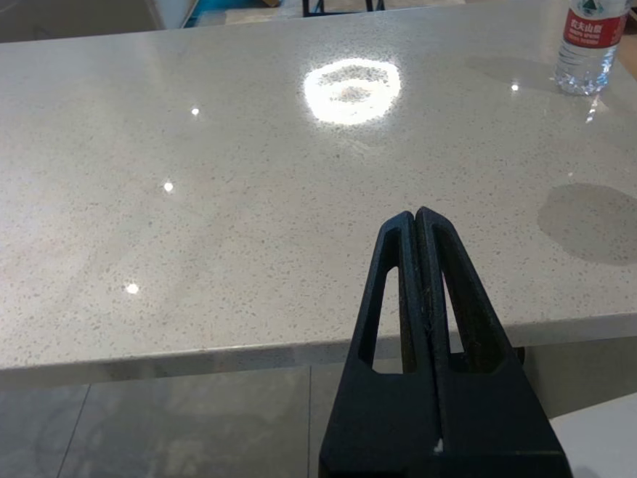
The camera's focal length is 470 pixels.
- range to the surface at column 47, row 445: 122.4 centimeters
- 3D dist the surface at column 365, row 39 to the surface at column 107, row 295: 49.7 centimeters
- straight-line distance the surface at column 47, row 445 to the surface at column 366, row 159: 118.5 centimeters
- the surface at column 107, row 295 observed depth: 42.0 centimeters
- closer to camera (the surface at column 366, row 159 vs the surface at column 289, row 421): the surface at column 366, row 159
